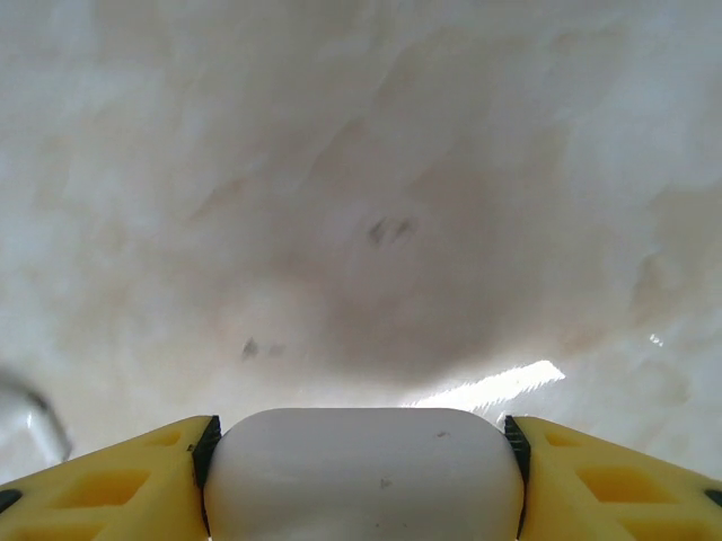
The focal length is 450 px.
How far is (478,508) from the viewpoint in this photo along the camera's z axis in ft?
0.241

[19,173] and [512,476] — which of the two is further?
[19,173]

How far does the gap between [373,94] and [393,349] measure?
0.238ft

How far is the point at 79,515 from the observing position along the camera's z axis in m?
0.058

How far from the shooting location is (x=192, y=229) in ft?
0.429

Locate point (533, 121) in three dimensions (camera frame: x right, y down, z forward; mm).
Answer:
(45, -41, 117)

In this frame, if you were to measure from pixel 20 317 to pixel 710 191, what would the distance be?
0.207 m

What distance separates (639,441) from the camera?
131 mm

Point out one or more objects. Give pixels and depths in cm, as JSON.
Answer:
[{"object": "white case", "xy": [363, 473], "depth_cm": 7.4}]

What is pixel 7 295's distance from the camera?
0.461 ft

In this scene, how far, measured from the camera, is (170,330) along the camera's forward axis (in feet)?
0.452

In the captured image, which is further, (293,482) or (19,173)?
(19,173)

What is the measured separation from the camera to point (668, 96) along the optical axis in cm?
11.3

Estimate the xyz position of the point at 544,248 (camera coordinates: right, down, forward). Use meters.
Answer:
(0.051, -0.007, 0.123)

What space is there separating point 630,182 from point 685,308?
39 mm

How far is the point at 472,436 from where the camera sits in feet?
0.258

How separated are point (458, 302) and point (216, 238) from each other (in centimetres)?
7.3
